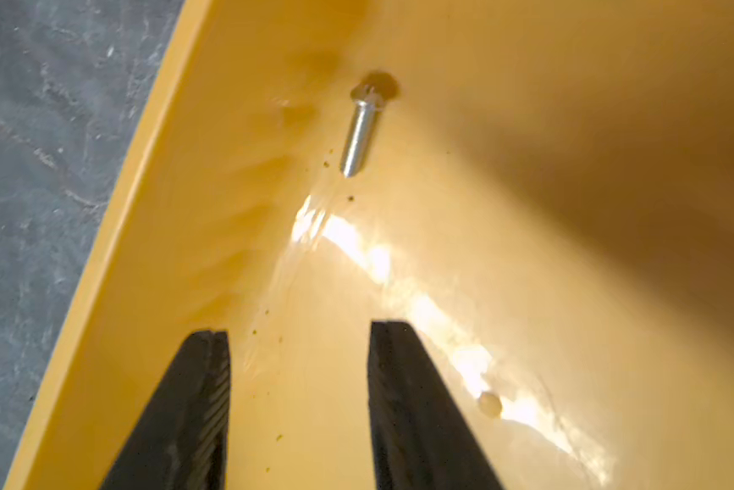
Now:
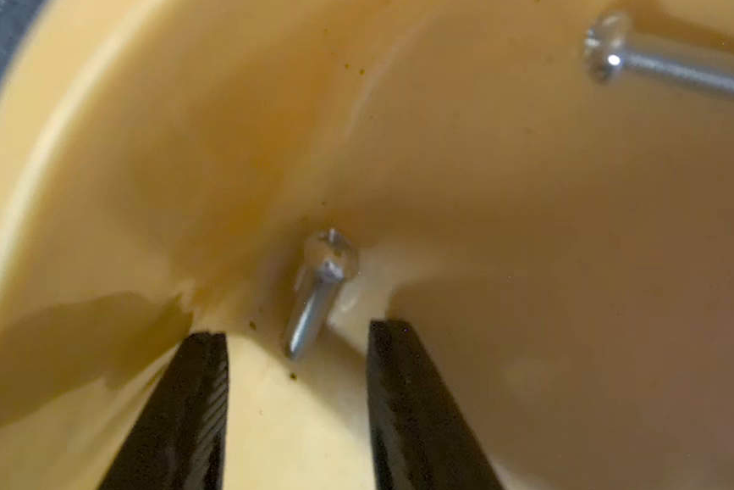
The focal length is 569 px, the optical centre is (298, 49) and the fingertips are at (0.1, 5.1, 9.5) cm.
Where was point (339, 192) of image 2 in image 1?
[377, 63]
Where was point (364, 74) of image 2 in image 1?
out of view
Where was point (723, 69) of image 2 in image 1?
out of view
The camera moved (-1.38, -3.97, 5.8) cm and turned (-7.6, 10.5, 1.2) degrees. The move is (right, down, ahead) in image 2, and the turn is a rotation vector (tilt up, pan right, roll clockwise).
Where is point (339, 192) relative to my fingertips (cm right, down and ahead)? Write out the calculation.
Same point in image 1: (377, 63)
Lens distortion: small
With the camera's turn undone = (377, 63) rotated by (7.6, -10.5, -1.2) degrees = (272, -13)
Disparity in y = -13 - 192 = -205 px
Pixels from centre = -13 - 49 = -62 px
Depth = (focal length * move down - pixels from centre * move ahead) / disparity = (569 * (-3.97) - (-62) * 5.8) / (-205) = (-2258.93 - (-359.6)) / (-205) = -1899.33 / (-205) = 9.3 cm
Right of the camera = (x - centre x) * depth / focal length = (339 - 298) * 9.3 / 569 = 0.7 cm
Down from the camera = (y - centre y) * depth / focal length = (192 - 49) * 9.3 / 569 = 2.3 cm
Offset = (right, down, depth) - fingertips = (0.7, 2.3, 9.3) - (0.1, 5.1, 9.5) = (0.6, -2.8, -0.2) cm
Would closing now pinch that exact spot? no
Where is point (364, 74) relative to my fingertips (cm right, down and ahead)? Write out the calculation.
Same point in image 1: out of view, so can't triangulate
Depth by eye ~ 9.0 cm
Right of the camera = (x - centre x) * depth / focal length = (364 - 298) * 9.0 / 569 = 1.0 cm
Down from the camera = (y - centre y) * depth / focal length = (74 - 49) * 9.0 / 569 = 0.4 cm
Offset = (right, down, depth) - fingertips = (1.0, 0.4, 9.0) - (0.1, 5.1, 9.5) = (0.9, -4.7, -0.5) cm
Would closing now pinch that exact spot? no
